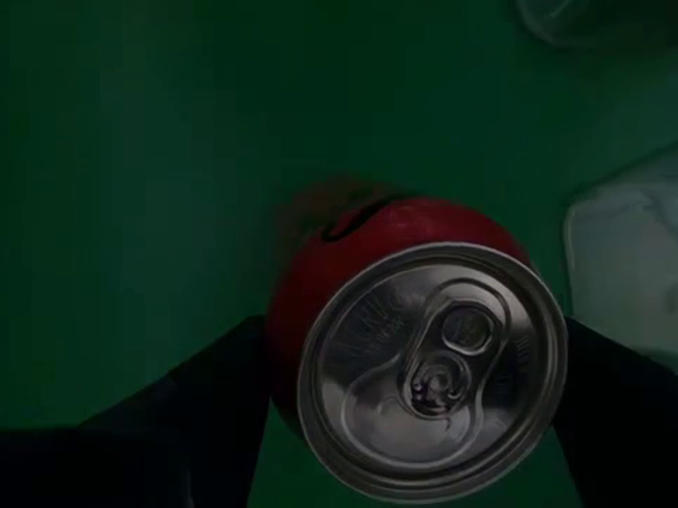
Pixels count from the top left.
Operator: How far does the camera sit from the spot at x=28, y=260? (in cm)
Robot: 19.7 cm.
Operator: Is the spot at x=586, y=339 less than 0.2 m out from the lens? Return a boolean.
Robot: True
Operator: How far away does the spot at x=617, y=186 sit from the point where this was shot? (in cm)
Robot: 22.9 cm.
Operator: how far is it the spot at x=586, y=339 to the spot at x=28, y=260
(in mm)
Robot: 212 mm.
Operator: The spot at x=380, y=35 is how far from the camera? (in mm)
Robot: 222 mm.
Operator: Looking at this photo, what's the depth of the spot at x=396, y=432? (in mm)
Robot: 82 mm.
